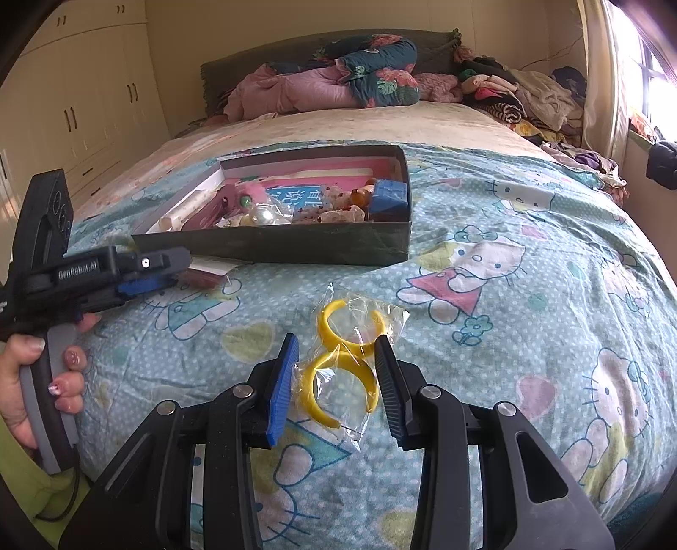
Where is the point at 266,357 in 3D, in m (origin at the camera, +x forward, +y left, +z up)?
(0.156, 0.044, -0.051)

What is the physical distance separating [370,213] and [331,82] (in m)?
1.22

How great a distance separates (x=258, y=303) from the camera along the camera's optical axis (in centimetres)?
18.1

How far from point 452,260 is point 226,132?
1159 millimetres

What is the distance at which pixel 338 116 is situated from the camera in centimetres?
83.6

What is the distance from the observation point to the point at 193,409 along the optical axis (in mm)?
68

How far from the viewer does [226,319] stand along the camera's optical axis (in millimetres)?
174

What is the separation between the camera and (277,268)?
0.21 meters

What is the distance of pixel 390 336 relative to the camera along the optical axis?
142 millimetres

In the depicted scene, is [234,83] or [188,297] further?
[234,83]

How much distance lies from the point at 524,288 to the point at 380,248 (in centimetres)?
11.7

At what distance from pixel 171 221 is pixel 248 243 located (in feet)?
0.38

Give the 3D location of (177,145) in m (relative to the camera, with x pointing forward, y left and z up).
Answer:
(1.074, 0.852, 0.708)

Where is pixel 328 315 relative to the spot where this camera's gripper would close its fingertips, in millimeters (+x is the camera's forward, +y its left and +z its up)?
(11, 5, 16)

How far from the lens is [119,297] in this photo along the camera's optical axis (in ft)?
0.58

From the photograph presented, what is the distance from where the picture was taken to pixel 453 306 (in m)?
0.16

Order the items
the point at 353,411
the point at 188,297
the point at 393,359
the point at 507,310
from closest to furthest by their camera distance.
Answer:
the point at 393,359 < the point at 353,411 < the point at 507,310 < the point at 188,297

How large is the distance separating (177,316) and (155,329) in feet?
0.08

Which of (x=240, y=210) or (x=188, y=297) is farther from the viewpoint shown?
(x=240, y=210)

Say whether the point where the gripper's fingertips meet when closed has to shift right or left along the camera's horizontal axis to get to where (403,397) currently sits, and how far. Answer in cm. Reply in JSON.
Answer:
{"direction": "right", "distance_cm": 2.0}

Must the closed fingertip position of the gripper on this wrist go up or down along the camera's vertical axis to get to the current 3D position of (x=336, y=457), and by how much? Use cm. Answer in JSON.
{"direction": "down", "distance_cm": 5.4}

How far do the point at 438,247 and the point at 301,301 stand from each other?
117mm

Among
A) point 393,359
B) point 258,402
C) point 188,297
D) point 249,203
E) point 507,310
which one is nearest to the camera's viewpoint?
point 258,402

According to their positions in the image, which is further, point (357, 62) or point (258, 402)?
point (357, 62)

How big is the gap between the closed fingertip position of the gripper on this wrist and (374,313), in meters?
0.03

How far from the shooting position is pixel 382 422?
12.0 cm

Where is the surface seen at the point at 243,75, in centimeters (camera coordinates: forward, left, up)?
(157.0, 76.4, 167.4)
